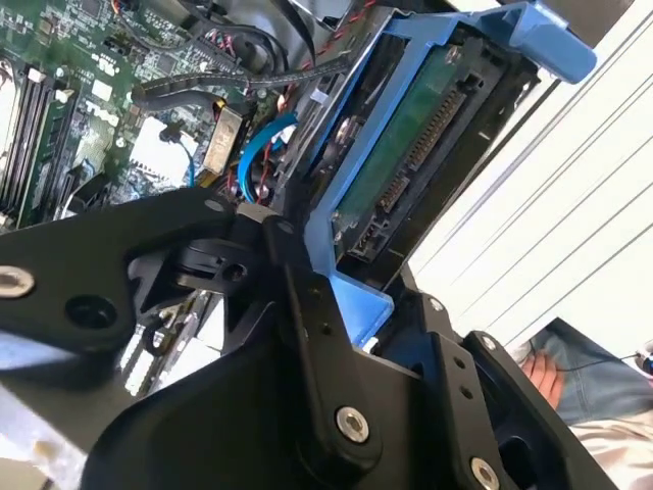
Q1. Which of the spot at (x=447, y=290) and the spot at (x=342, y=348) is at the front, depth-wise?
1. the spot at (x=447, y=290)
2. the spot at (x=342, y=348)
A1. 2.

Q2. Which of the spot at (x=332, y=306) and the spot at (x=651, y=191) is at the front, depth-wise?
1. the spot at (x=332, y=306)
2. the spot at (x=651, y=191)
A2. 1.

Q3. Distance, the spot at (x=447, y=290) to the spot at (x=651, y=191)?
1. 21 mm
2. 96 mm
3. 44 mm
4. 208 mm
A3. 4.

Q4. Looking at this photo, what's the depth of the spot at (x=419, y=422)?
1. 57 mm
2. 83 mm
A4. 2.

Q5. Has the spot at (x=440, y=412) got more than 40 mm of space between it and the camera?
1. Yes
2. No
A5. 1.

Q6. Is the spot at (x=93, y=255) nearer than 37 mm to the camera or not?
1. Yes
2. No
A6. 2.

